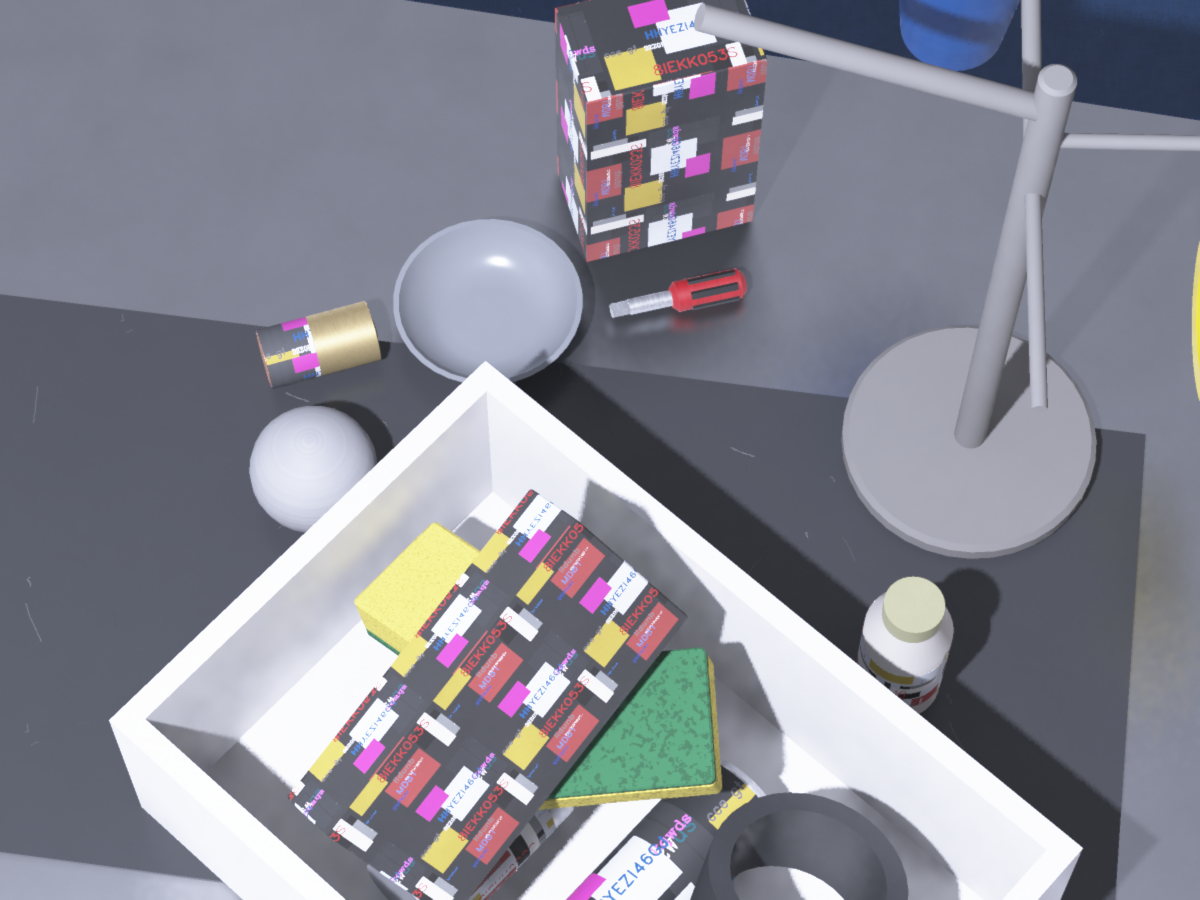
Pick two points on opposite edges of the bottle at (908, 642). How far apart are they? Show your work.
Real size ≈ 4.3 cm
Endpoints: (863, 630), (948, 653)
Size in pixels = sqrt((948 - 863)^2 + (653 - 630)^2) = 88 px
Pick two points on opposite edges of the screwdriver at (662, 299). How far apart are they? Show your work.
Real size ≈ 7.5 cm
Endpoints: (610, 311), (745, 281)
Size in pixels = sqrt((745 - 610)^2 + (311 - 281)^2) = 138 px
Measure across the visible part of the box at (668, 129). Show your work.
Real size ≈ 11.2 cm
Endpoints: (557, 131), (760, 128)
Size in pixels = sqrt((760 - 557)^2 + (131 - 128)^2) = 203 px
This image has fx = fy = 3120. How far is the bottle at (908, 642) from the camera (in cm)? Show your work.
Distance = focal length * real size / size in pixels = 3120 * 4.3 / 88 = 152.5 cm
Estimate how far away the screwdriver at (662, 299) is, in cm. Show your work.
Distance = focal length * real size / size in pixels = 3120 * 7.5 / 138 = 169.6 cm
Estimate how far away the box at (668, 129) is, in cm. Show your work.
Distance = focal length * real size / size in pixels = 3120 * 11.2 / 203 = 172.1 cm
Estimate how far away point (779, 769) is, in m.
1.590
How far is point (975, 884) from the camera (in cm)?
155.2
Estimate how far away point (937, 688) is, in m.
1.596
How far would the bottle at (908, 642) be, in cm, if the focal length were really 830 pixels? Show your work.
Distance = focal length * real size / size in pixels = 830 * 4.3 / 88 = 40.6 cm
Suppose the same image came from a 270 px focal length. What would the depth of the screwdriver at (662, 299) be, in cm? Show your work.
Distance = focal length * real size / size in pixels = 270 * 7.5 / 138 = 14.7 cm
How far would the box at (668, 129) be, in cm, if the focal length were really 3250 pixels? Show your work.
Distance = focal length * real size / size in pixels = 3250 * 11.2 / 203 = 179.3 cm
